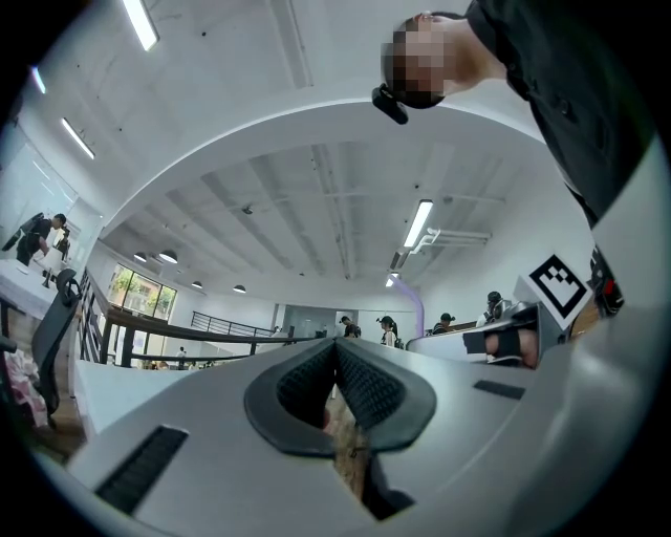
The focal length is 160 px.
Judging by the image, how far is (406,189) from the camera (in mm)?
2421

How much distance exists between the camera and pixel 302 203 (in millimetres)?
3210

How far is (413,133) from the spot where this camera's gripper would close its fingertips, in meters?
1.063

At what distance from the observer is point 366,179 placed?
239.1 cm

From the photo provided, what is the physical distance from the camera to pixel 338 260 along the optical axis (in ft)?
17.961

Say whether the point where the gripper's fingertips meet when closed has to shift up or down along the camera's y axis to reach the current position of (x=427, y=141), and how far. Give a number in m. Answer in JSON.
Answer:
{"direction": "up", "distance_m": 0.772}

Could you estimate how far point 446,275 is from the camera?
12.785 ft

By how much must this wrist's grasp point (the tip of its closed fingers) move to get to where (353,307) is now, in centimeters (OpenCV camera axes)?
(77.5, 167.8, 595.9)

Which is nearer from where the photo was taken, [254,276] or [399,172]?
[399,172]

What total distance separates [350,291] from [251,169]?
17.436 ft

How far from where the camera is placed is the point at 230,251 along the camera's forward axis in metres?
5.211

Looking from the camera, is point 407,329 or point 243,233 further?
point 407,329

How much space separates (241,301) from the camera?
6.508 metres

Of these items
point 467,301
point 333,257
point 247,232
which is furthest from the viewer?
point 333,257

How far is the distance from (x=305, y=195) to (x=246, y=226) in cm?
210.8

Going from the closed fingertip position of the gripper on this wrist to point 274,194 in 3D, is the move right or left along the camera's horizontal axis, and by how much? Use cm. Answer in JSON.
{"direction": "left", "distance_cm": 120.9}

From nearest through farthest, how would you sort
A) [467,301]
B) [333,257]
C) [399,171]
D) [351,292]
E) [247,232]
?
1. [399,171]
2. [467,301]
3. [247,232]
4. [333,257]
5. [351,292]

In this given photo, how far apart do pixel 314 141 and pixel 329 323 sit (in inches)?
255.80

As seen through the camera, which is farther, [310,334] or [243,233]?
[310,334]

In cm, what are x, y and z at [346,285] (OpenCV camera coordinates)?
(51.5, 89.9, 644.0)

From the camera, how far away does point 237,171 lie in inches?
97.94

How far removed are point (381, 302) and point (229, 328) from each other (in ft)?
21.994

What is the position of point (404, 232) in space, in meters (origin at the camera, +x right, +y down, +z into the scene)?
(1.629, -0.738, 3.454)

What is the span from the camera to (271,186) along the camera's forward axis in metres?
2.735

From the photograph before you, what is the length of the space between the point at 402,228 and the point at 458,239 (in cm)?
124.6

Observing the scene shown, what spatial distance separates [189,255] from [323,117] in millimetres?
8049

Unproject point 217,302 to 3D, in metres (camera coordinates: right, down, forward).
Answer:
(-5.511, 1.832, 6.389)
